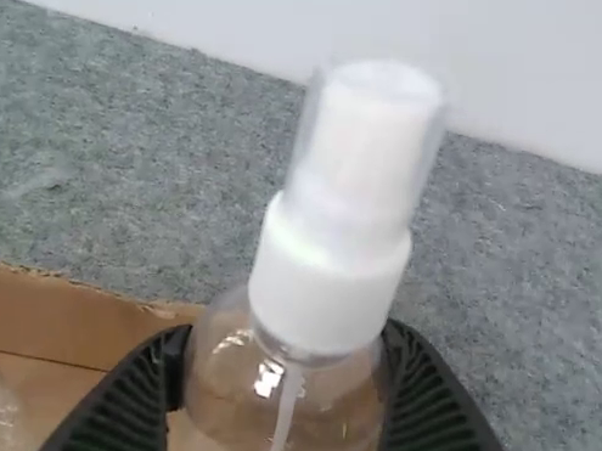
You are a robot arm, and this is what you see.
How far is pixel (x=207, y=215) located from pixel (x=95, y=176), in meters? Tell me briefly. The segment joining pixel (x=207, y=215) and pixel (x=95, y=176) has a length of 0.074m.
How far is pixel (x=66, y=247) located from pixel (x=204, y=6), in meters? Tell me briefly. The segment joining pixel (x=66, y=247) and pixel (x=204, y=6) has a length of 0.204m.
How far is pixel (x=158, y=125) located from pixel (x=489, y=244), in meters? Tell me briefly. The segment joining pixel (x=158, y=125) and pixel (x=489, y=244) has a length of 0.240m.
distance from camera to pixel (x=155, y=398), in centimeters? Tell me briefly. The estimated depth of pixel (x=155, y=398) from the camera is 10.2cm.
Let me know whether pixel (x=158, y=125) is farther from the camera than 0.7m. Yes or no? No
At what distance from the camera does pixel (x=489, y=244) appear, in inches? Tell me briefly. The distance from the camera to pixel (x=489, y=244) is 14.5in.
